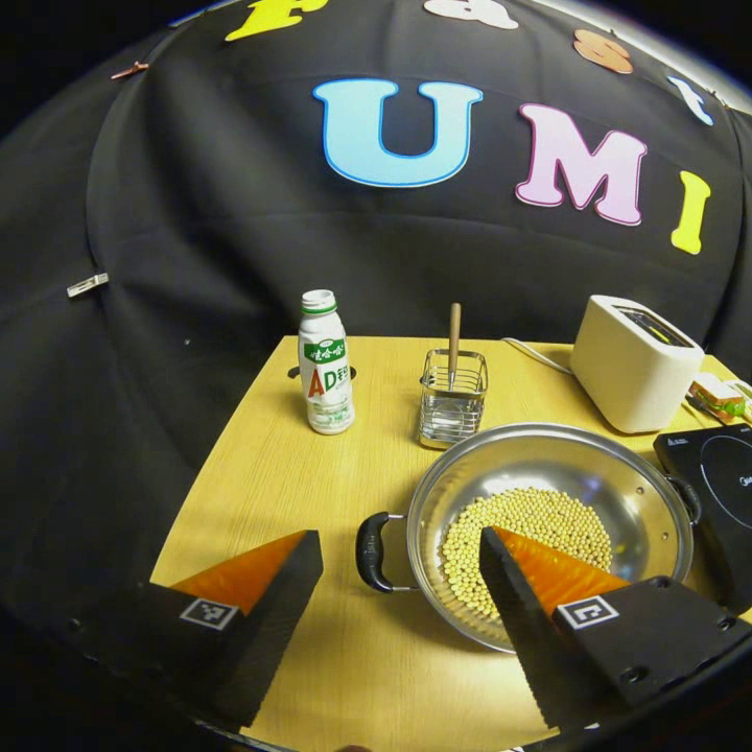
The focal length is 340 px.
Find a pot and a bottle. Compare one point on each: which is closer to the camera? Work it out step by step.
Pot: pixel (546, 523), depth ≈ 29.3 cm
Bottle: pixel (325, 367), depth ≈ 35.8 cm
Compare the depths: 29.3 < 35.8
Closer: pot
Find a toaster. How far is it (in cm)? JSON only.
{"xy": [634, 360], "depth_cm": 39.4}
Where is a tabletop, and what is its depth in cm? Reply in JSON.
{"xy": [274, 470], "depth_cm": 35.8}
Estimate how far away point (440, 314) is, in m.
0.74
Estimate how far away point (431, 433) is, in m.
0.40
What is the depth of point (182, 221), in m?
0.49
